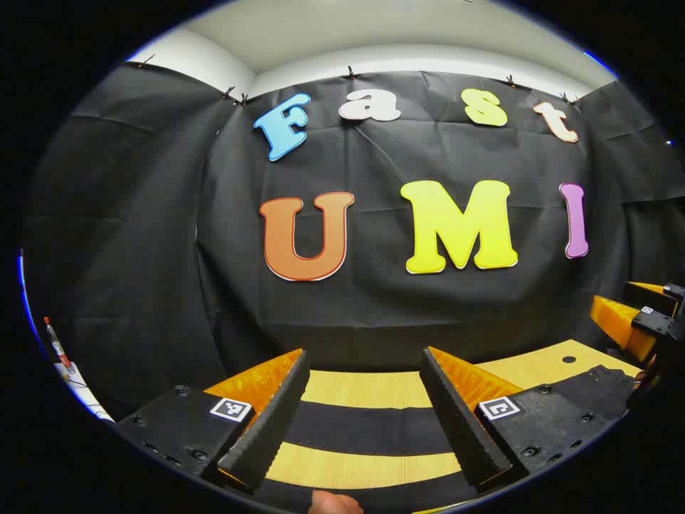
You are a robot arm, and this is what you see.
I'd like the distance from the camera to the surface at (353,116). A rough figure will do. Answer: 0.69 meters
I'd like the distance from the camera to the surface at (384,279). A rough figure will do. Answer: 0.61 meters
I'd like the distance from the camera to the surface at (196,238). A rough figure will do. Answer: 0.70 meters
